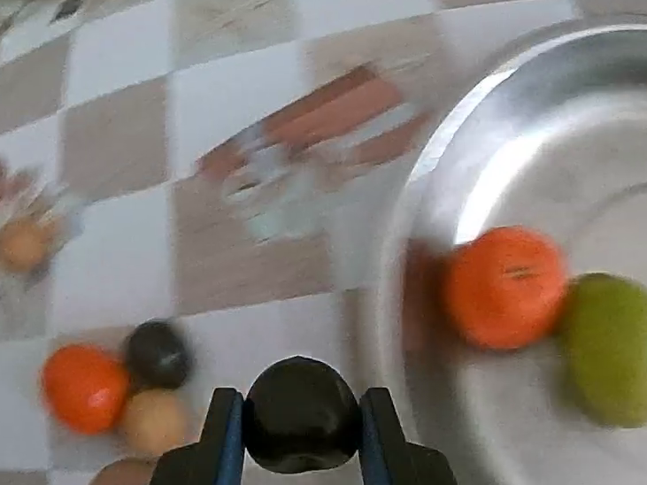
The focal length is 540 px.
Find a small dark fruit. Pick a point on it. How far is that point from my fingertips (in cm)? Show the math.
Where the fingertips would meet: at (299, 414), depth ≈ 12.9 cm
Small dark fruit: at (300, 414), depth ≈ 10.9 cm
Ahead = object depth - fingertip depth = 10.9 - 12.9 = -2.0 cm
Right of the fingertips ≈ 0.0 cm
Down from the fingertips ≈ -0.6 cm
Straight-line distance = √(ahead² + right² + down²) = √((-2.0)² + 0.0² + (-0.6)²) = 2.1 cm
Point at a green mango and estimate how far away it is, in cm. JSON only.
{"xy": [623, 350], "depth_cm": 13.5}
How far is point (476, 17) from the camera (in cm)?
21.7
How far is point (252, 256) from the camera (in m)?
0.21
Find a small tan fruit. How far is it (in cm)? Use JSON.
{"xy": [154, 420], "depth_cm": 17.8}
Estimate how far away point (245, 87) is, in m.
0.24
